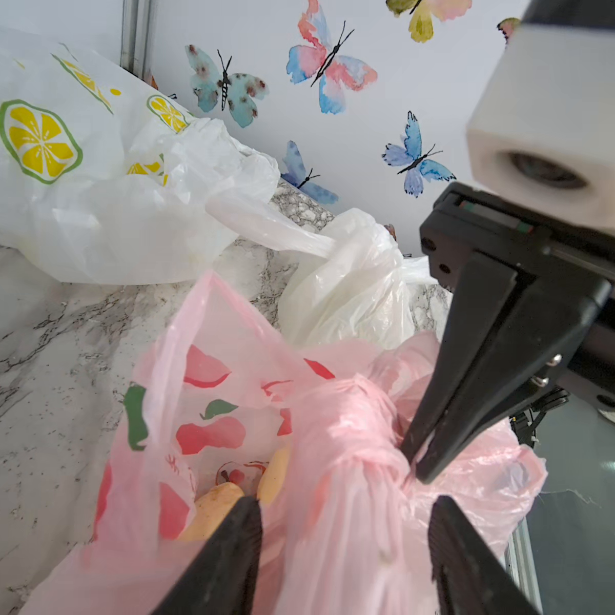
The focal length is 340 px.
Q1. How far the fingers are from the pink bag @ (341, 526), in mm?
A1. ~7 millimetres.

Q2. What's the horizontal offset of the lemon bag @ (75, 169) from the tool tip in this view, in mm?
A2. Left 238 millimetres.

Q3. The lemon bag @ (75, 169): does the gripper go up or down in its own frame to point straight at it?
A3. Up.

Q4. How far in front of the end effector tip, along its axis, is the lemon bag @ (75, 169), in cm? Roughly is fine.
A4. ~27 centimetres.

